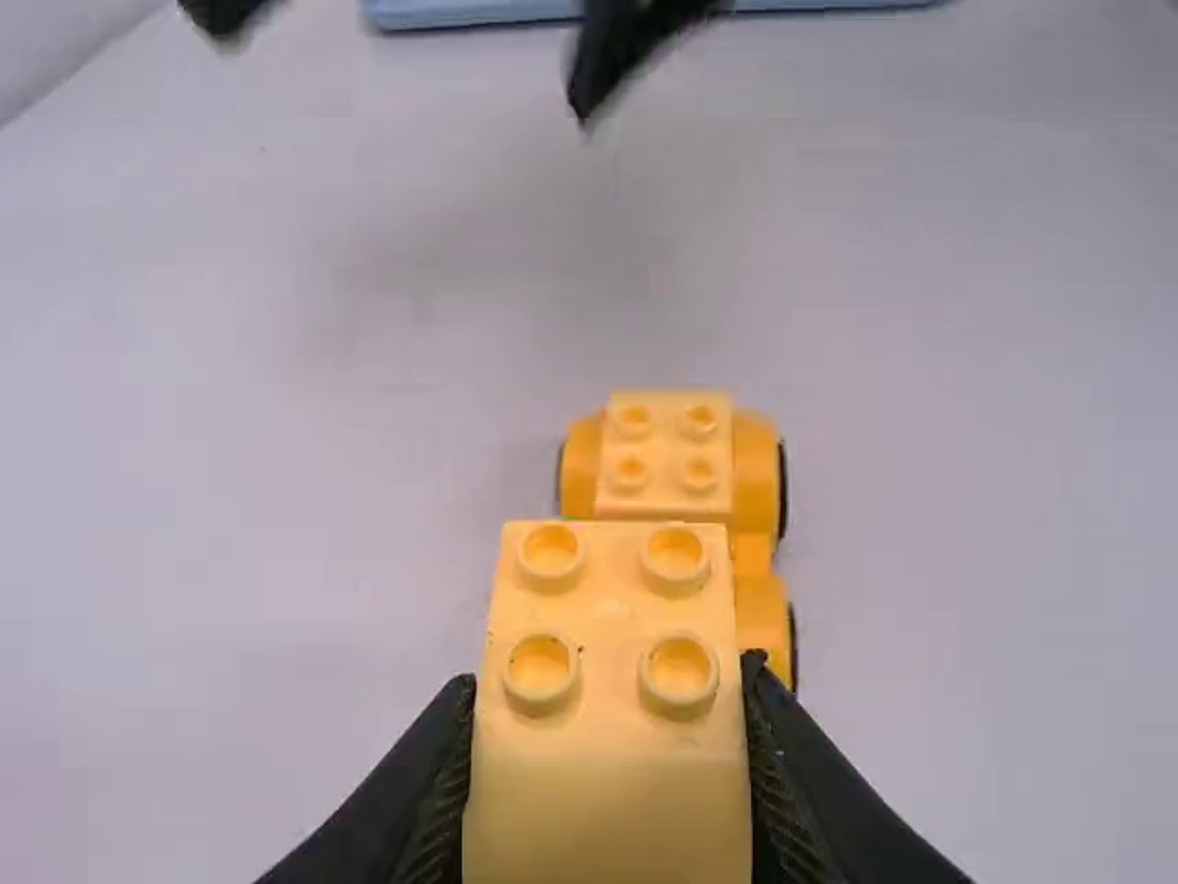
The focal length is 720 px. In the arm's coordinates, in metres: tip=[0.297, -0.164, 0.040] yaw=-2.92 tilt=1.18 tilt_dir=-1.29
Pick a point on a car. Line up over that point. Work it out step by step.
Car: at (757, 483)
Going straight down, the gripper lands at: (608, 710)
Offset right in the image: about 0.029 m
Offset up in the image: about 0.067 m
Image right, in the arm's axes = (cos(yaw), sin(yaw)) = (cos(-2.92), sin(-2.92)) = (-0.976, -0.220)
Image up, in the arm's axes = (-sin(yaw), cos(yaw)) = (0.220, -0.976)
Move = offset right * image right + offset up * image up = 0.029 * (-0.976, -0.220) + 0.067 * (0.220, -0.976) = (-0.014, -0.072) m
Goal = tip + move = (0.297, -0.164) + (-0.014, -0.072) = (0.283, -0.236) m
Distance to move = sqrt((-0.014)^2 + (-0.072)^2) = 0.073 m
Lined up before moving (within 0.02 m)? 0.073 >= 0.02, so no
